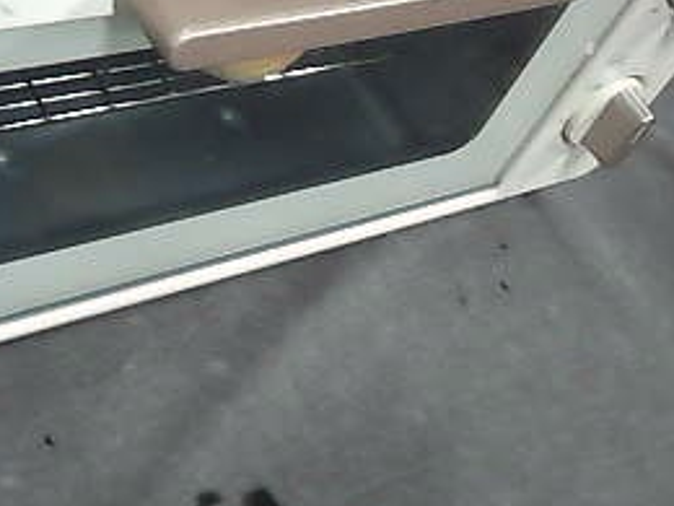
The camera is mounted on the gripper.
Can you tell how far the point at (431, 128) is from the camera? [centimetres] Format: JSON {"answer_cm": 46.6}
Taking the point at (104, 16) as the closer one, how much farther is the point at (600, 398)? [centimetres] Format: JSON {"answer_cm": 22.5}
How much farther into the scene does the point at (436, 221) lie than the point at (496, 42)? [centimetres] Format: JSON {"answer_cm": 9.4}
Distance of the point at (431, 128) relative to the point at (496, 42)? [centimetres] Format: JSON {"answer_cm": 4.6}
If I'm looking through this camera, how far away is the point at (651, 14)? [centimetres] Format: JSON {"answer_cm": 44.0}
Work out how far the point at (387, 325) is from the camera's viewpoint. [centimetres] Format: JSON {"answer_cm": 48.3}
